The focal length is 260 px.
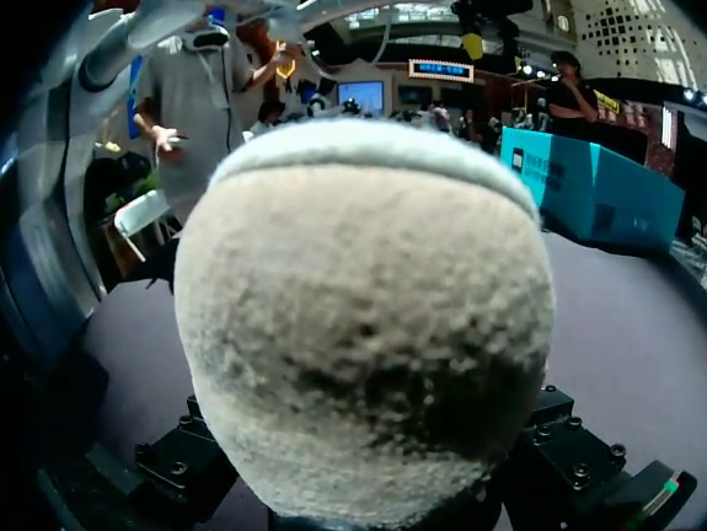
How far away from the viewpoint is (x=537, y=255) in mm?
38

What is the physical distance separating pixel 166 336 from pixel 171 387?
0.058m

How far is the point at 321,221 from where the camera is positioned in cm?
3.8

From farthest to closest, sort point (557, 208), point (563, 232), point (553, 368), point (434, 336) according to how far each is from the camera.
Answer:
point (557, 208) → point (563, 232) → point (553, 368) → point (434, 336)

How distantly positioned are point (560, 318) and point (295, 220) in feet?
0.671

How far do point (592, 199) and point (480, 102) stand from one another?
20.903ft

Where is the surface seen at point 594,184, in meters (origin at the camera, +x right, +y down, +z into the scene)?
(0.308, -0.115, 0.216)

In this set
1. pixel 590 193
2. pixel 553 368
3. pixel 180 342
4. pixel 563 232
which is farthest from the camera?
pixel 563 232

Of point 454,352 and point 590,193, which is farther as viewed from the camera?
point 590,193

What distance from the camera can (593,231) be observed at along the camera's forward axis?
0.244 m

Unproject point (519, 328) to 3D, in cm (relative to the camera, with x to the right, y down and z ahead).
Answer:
(2.8, 1.1, 3.7)

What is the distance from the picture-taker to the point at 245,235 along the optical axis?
3.9 cm

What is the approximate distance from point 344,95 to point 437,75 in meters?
2.284

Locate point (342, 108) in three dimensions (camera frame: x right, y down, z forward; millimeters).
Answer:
(-163, -1725, 2481)

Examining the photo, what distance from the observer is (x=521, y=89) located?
4216mm

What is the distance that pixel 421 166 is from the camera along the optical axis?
0.126 ft

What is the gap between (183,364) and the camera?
0.144 m

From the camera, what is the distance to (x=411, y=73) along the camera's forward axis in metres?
4.846

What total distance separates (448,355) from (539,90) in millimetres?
7061

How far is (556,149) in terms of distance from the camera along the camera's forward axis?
29.0 centimetres

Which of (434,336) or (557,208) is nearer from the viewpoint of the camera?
(434,336)

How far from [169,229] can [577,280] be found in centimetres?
211.9
